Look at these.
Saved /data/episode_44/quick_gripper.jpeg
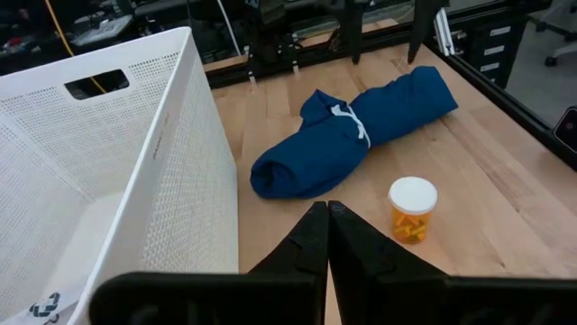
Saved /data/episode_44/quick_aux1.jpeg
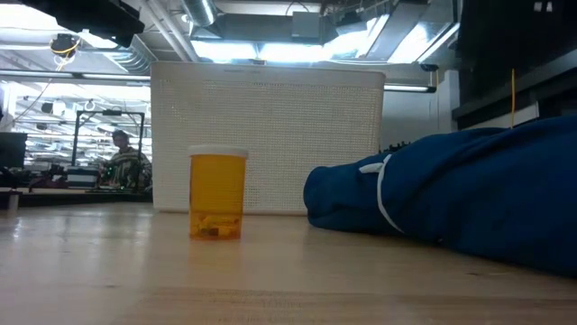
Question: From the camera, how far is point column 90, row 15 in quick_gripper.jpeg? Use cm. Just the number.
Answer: 206.6

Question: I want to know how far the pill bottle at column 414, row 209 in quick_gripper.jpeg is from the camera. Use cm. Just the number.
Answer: 28.2

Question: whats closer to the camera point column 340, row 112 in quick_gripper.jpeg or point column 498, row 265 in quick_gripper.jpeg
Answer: point column 498, row 265 in quick_gripper.jpeg

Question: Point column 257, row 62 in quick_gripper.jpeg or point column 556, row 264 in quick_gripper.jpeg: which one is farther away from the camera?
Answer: point column 257, row 62 in quick_gripper.jpeg

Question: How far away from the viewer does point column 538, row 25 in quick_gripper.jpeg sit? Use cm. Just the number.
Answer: 219.6

